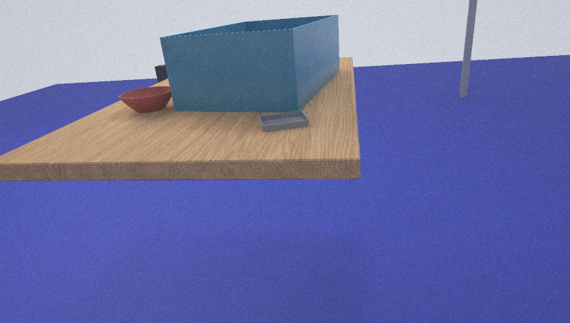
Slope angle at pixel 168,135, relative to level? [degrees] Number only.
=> 0
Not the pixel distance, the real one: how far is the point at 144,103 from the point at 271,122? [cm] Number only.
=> 28
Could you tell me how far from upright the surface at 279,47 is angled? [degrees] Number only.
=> 0
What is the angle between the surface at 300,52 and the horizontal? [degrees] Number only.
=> 90
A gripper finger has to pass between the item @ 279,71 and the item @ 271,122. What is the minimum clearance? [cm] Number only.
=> 3
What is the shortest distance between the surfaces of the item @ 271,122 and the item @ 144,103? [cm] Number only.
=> 24
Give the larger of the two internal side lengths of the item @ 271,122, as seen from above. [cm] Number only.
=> 7
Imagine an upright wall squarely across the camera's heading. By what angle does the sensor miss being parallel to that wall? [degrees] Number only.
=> 23
